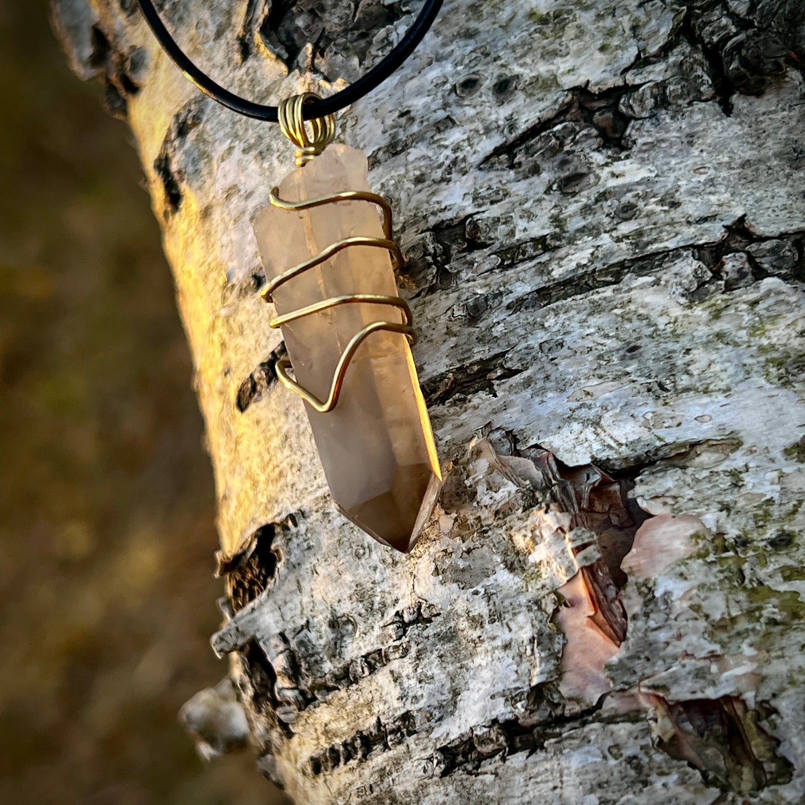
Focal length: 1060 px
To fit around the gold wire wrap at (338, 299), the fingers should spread 0.017 m.
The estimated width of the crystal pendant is 0.016 m.
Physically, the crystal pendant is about 0.048 m in length.
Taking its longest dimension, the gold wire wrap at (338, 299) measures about 0.027 m.
